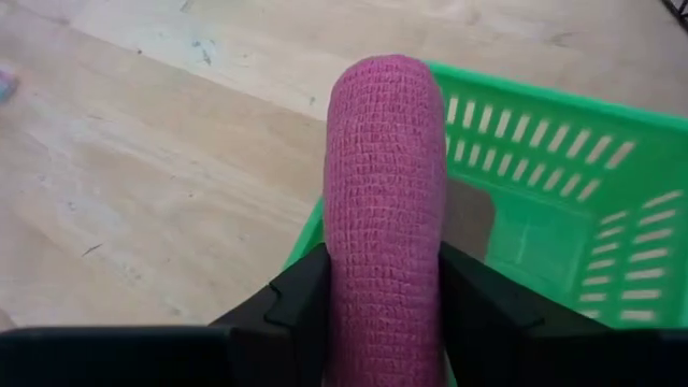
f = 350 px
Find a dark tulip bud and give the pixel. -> I don't see the dark tulip bud anywhere in the frame.
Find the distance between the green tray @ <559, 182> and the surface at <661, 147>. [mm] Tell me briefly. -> I'd say 39 millimeters.
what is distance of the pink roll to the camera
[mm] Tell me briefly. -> Depth: 86 millimeters.
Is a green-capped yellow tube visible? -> No.
